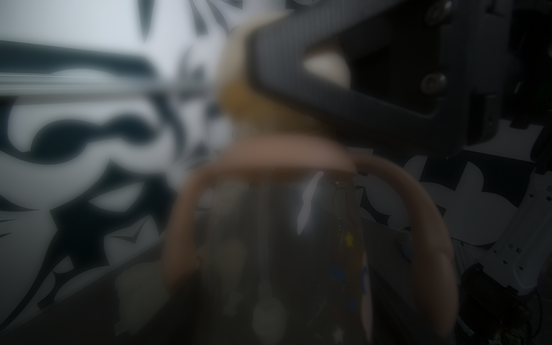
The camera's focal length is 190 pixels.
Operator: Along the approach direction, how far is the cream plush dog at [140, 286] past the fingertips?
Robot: 14.0cm.
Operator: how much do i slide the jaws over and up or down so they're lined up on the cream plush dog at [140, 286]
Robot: 23.7cm to the left; 22.7cm down.
